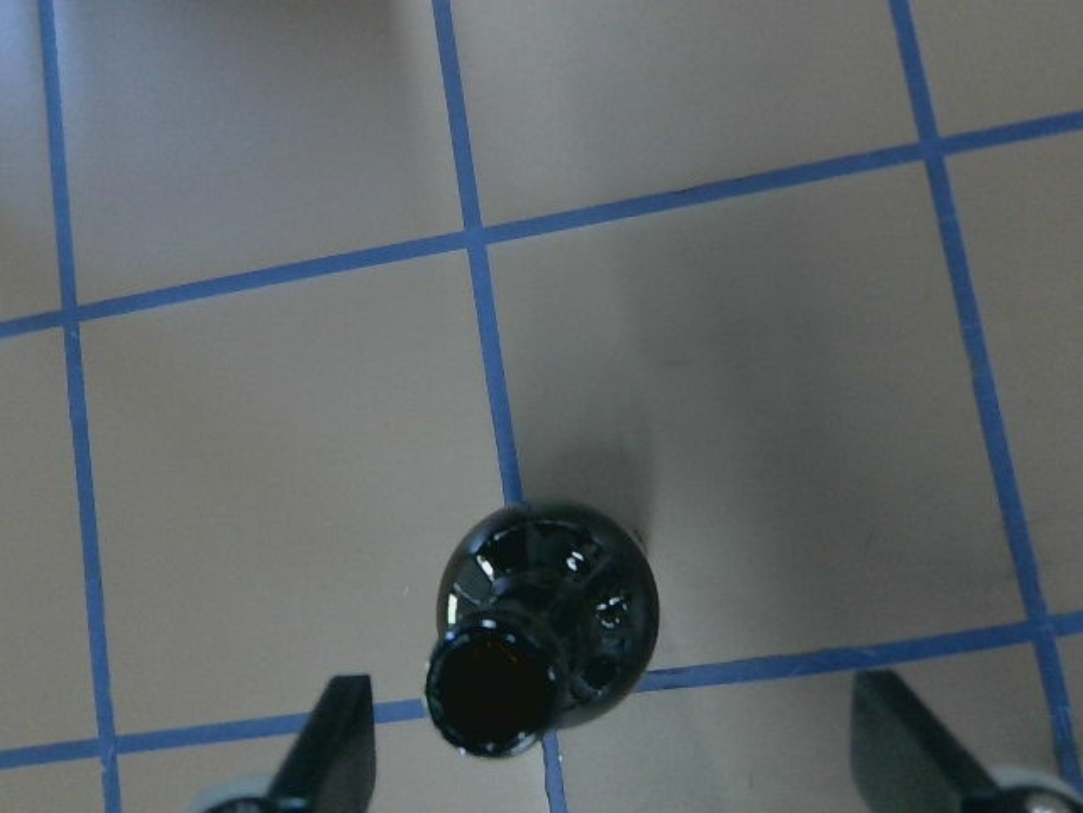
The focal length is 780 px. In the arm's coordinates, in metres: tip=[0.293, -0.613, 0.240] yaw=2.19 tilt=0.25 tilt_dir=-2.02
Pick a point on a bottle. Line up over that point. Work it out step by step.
Bottle: pixel (513, 664)
Spot straight below the gripper: (621, 621)
Offset right in the image ≈ -0.022 m
Offset up in the image ≈ 0.001 m
Image right, in the arm's axes = (cos(yaw), sin(yaw)) = (cos(2.19), sin(2.19)) = (-0.580, 0.814)
Image up, in the arm's axes = (-sin(yaw), cos(yaw)) = (-0.814, -0.580)
Move = offset right × image right + offset up × image up = -0.022 × (-0.580, 0.814) + 0.001 × (-0.814, -0.580) = (0.012, -0.018) m
New position = tip + move = (0.293, -0.613) + (0.012, -0.018) = (0.305, -0.631) m
Distance to move = √(0.012² + (-0.018)²) = 0.022 m
Lined up before the move (within 0.02 m)? 0.022 ≥ 0.02, so no
